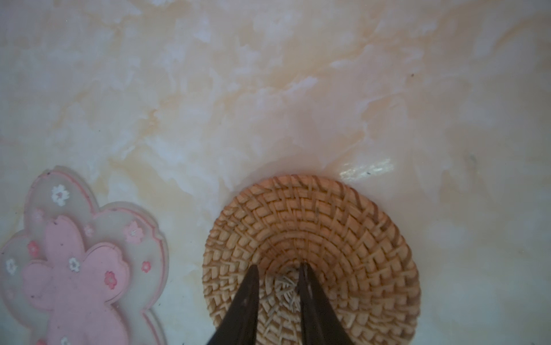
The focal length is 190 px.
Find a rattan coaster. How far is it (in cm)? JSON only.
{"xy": [310, 238], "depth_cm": 9.3}
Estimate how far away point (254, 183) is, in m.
0.104
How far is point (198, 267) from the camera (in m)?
0.113
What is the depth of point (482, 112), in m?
0.082
